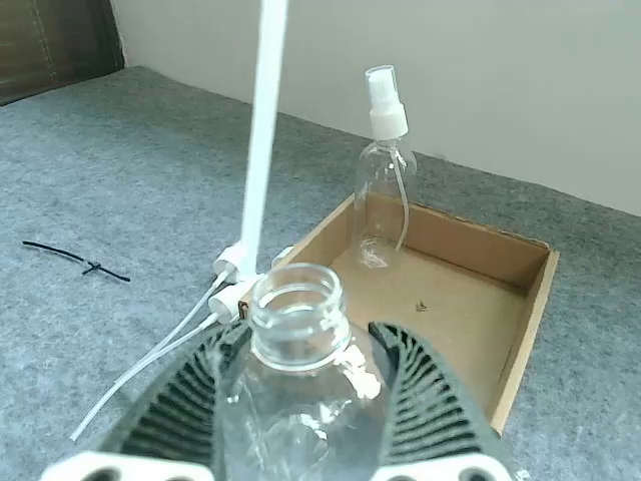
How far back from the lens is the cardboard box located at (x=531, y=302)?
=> 28.4 cm
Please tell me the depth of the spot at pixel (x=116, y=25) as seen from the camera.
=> 66.6 cm
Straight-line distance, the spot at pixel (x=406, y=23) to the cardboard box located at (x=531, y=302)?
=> 29.6 cm
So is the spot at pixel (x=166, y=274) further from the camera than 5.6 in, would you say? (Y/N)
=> Y
